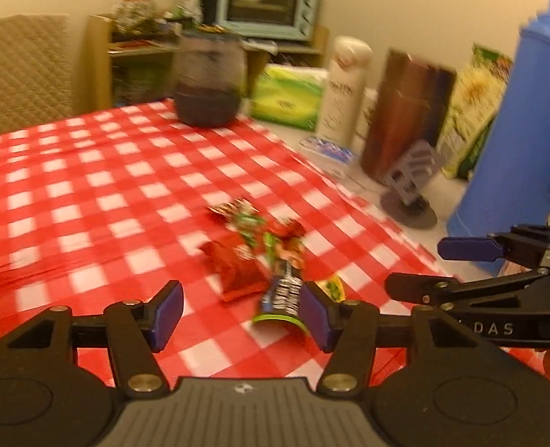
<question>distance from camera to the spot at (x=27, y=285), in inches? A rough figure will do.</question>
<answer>Around 9 inches</answer>
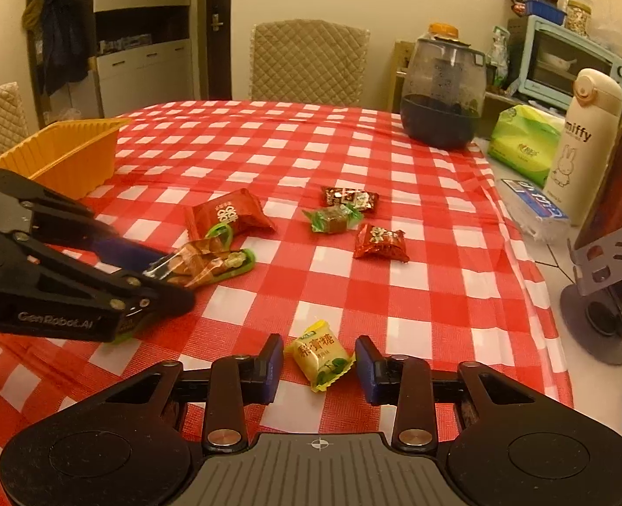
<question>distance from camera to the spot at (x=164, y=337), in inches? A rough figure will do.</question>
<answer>Around 7 inches</answer>
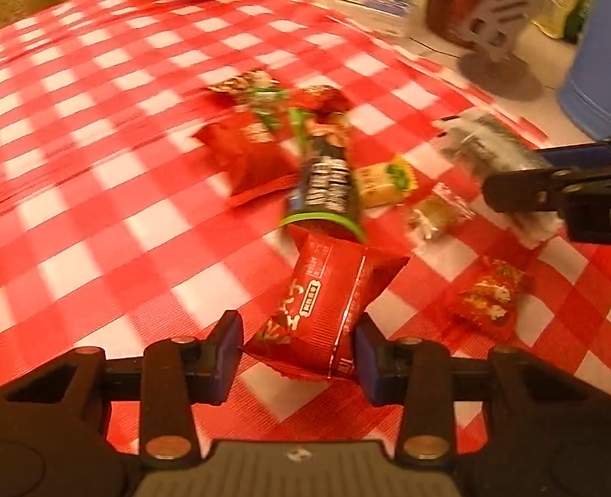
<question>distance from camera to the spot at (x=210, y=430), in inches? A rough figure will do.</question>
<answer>Around 6 inches</answer>
